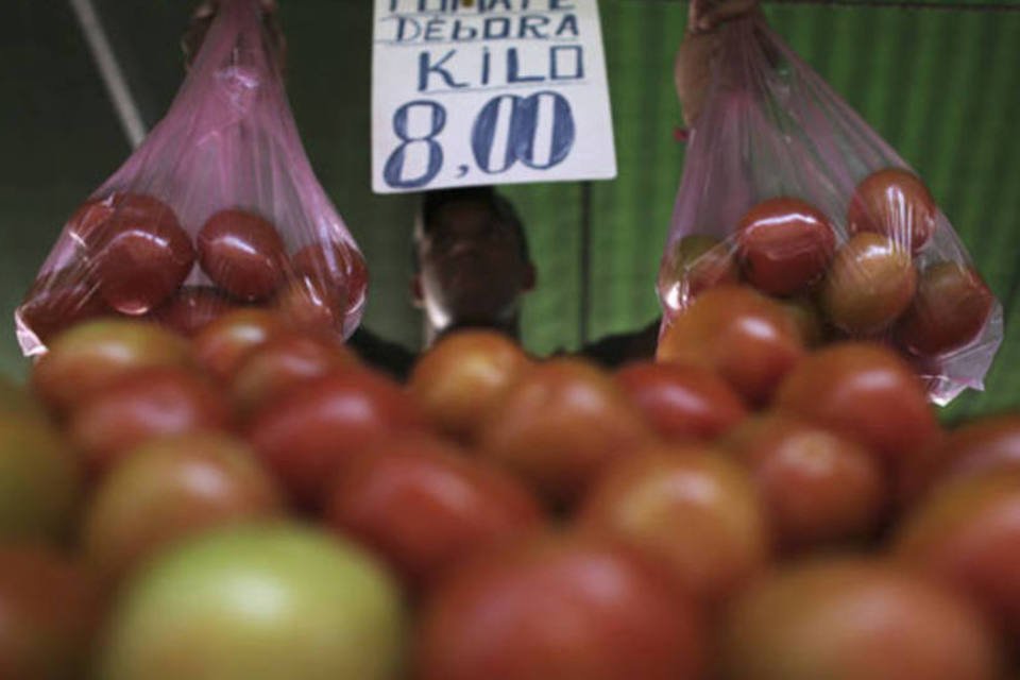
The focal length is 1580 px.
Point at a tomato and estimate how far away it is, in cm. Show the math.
Position in the image: (428, 507)
Endpoints: (330, 498), (541, 515)
Size in the image = √((541 - 330)² + (515 - 498)²) = 212 px
True size ≈ 7.6 cm
Distance from the camera = focal length · true size / size in the image = 1580 · 7.6 / 212 = 56.6 cm
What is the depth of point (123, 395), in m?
0.615
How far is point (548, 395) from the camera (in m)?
0.618
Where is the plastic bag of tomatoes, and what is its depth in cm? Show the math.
Position in the image: (820, 220)
Endpoints: (706, 105), (983, 376)
Size in the image = √((983 - 706)² + (376 - 105)²) = 388 px
True size ≈ 23.9 cm
Distance from the camera = focal length · true size / size in the image = 1580 · 23.9 / 388 = 97.3 cm
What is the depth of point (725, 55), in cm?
105.4
